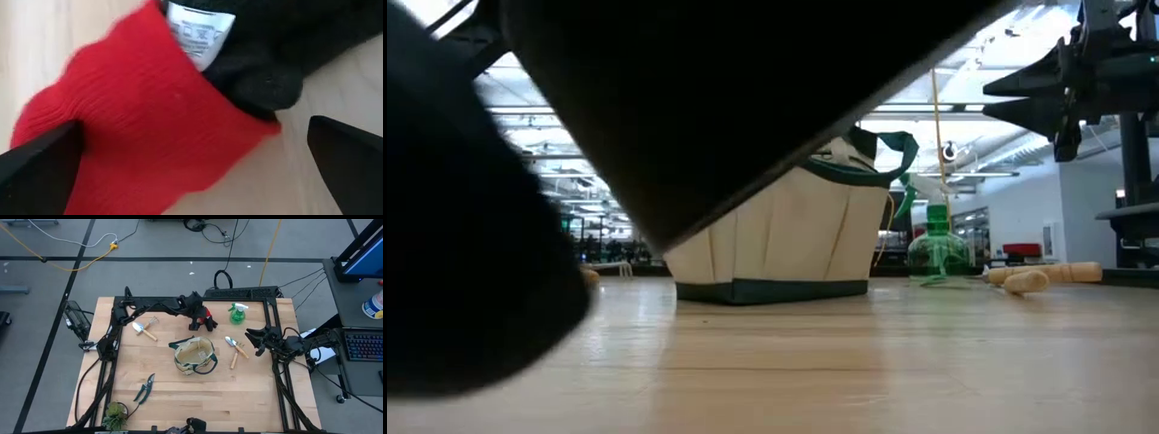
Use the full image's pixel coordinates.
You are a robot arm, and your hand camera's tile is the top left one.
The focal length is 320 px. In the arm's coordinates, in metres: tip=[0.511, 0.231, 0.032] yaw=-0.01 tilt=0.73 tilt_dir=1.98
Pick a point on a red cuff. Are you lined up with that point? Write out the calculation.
Red cuff: pixel (142, 129)
Going straight down, the gripper lands at: (193, 128)
Offset right in the picture: about -0.009 m
Offset up in the picture: about -0.003 m
Picture right, in the arm's axes = (cos(yaw), sin(yaw)) = (cos(-0.01), sin(-0.01)) = (1.000, -0.010)
Picture up, in the arm's axes = (-sin(yaw), cos(yaw)) = (0.010, 1.000)
Move = offset right * picture right + offset up * picture up = -0.009 * (1.000, -0.010) + (-0.003) * (0.010, 1.000) = (-0.009, -0.003) m
Target = tip + move = (0.511, 0.231) + (-0.009, -0.003) = (0.502, 0.228) m
Length of the move = sqrt((-0.009)^2 + (-0.003)^2) = 0.009 m
Lined up (within 0.02 m)? 0.009 < 0.02, so yes
